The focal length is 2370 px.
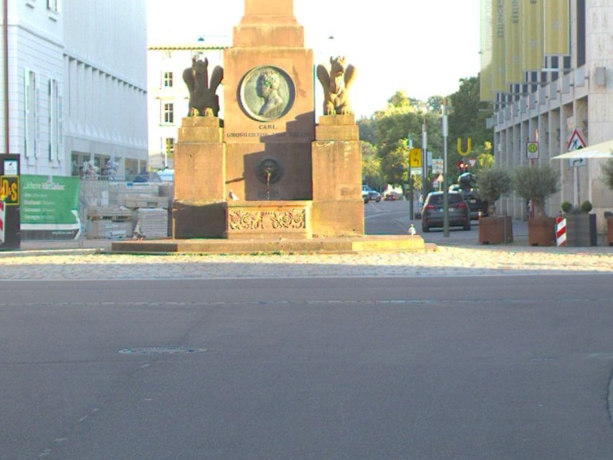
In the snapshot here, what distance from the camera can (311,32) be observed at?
150ft

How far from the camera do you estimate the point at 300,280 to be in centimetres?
3485

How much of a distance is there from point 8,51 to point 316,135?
91.9 feet

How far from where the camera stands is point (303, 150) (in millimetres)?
45470

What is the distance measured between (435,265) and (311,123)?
7.60 m

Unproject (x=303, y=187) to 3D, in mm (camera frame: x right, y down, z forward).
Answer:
(-59, -808, 45477)

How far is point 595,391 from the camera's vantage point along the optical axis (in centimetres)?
1767

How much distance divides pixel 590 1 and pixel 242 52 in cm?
3351

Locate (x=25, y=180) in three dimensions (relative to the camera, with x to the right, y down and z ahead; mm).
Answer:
(-7352, -1294, 62262)

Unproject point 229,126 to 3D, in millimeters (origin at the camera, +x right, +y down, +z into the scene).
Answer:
(-1482, -1948, 45197)

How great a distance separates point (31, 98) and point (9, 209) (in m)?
11.5

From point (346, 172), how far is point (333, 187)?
1.71 ft

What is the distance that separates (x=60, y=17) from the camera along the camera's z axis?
7724 centimetres

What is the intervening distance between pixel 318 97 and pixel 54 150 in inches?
1234

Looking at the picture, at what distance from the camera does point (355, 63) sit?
4586cm

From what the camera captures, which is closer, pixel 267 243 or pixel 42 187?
pixel 267 243

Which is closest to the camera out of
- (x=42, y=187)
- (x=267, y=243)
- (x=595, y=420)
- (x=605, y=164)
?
(x=595, y=420)

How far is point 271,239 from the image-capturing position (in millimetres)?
43898

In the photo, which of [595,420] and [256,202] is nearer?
[595,420]

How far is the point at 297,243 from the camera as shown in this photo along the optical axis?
43332mm

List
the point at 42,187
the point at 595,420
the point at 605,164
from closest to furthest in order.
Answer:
the point at 595,420, the point at 42,187, the point at 605,164

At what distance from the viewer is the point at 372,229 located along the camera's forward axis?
1766 inches
